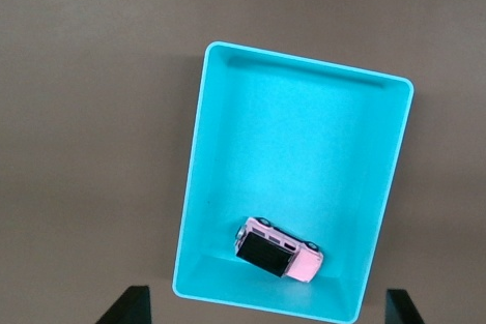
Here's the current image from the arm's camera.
[request] Is the gripper more to the left than the bin at 352,202 is? True or false?
[reply] True
[request] how far ahead along the gripper direction is the jeep at 278,252
Answer in centimetres.
[reply] 36.1
[request] What distance along the pointing axis separates the jaws from the bin at 352,202? Answer in centimetres.
[reply] 39.7
